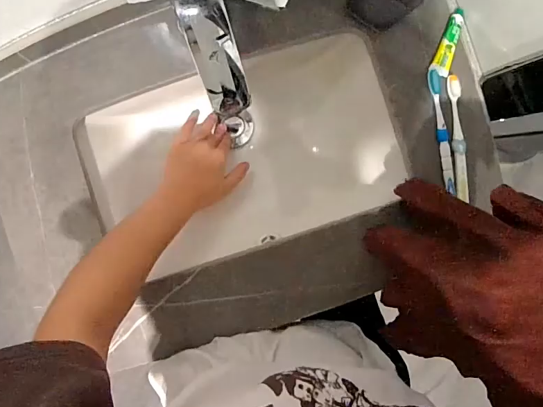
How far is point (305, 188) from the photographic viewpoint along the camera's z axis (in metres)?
0.55

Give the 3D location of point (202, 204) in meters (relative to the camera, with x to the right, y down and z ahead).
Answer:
(-0.076, 0.001, 0.471)

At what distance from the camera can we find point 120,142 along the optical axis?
52.1 centimetres

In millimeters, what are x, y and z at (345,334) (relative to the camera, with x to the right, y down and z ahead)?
(84, 148, 462)

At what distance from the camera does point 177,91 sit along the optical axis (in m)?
0.54

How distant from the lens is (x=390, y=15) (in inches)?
17.73

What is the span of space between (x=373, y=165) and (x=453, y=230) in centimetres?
21.3

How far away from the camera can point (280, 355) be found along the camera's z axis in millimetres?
404

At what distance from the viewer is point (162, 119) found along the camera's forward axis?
534 mm

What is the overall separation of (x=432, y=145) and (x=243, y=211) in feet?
0.82

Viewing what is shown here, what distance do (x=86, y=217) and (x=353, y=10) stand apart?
1.260 feet

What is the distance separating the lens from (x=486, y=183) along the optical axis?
0.48 meters

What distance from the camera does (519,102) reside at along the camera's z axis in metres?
0.45

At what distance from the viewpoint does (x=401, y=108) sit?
462 mm

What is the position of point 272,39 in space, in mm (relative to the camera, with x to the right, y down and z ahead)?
(2, -183, 451)
